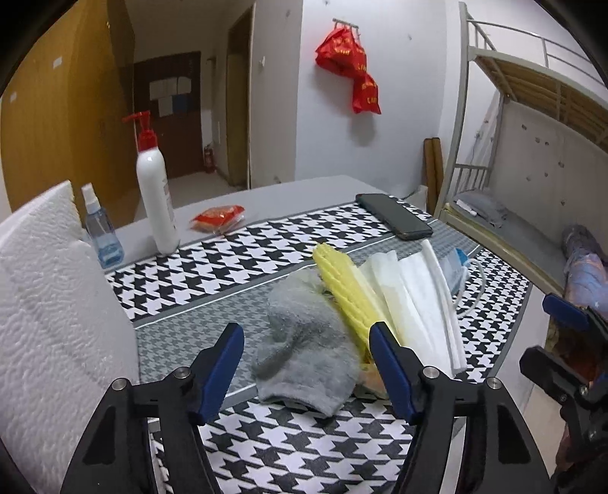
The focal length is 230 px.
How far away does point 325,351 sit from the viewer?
0.488 ft

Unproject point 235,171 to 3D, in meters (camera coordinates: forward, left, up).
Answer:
(2.582, 0.856, 1.129)

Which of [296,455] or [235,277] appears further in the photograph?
[235,277]

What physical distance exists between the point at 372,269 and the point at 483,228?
1324 millimetres

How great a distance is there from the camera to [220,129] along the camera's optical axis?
2518 millimetres

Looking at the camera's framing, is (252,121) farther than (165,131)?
No

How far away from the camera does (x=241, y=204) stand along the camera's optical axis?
16.71 inches

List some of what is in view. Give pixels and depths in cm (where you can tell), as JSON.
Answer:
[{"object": "crumpled grey sock", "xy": [304, 342], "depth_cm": 15.1}, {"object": "yellow foam net sleeve", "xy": [351, 288]}, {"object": "houndstooth-covered worktop", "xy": [304, 448], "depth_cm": 12.5}]

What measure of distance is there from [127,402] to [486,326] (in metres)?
0.316

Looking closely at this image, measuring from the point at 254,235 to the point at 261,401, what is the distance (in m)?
0.239

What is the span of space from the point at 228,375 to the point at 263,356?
0.067 meters

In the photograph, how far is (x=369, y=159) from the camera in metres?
1.565

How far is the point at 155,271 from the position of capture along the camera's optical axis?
0.263 metres

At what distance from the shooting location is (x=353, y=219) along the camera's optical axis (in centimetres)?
39.2

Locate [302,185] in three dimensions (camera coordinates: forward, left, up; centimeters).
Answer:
(51.8, 0.8, 18.2)

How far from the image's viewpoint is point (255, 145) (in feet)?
5.688

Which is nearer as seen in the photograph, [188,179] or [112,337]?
[112,337]

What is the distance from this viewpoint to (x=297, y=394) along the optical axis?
136 millimetres
